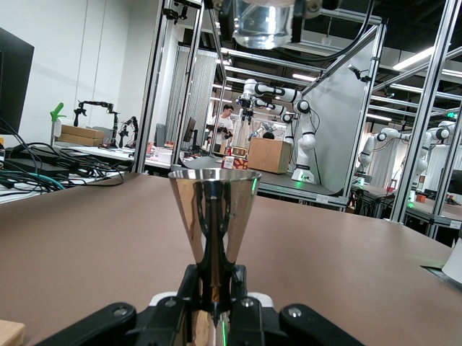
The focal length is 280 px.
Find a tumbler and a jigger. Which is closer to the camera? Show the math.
Tumbler: pixel (264, 22), depth ≈ 28.8 cm
Jigger: pixel (215, 216), depth ≈ 12.3 cm
Comparison: 12.3 < 28.8
Answer: jigger
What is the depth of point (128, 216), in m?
0.632
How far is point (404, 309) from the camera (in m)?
0.430
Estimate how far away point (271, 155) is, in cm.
283.9
